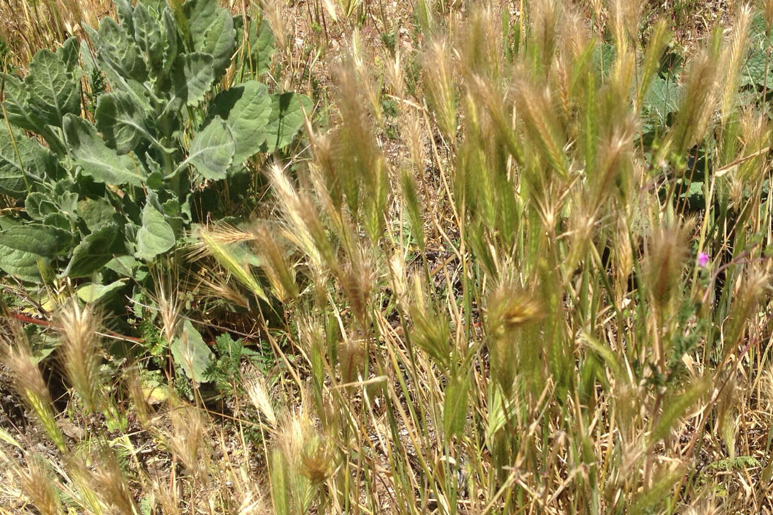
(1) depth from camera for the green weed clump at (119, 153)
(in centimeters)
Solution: 108.8 cm
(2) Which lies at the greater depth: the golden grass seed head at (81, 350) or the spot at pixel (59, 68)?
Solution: the spot at pixel (59, 68)
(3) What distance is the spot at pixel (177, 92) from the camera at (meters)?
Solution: 1.085 m
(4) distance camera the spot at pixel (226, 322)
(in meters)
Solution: 1.133 m
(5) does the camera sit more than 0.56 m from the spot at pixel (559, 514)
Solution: yes
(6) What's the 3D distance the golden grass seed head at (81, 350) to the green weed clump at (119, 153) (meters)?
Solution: 0.377 m
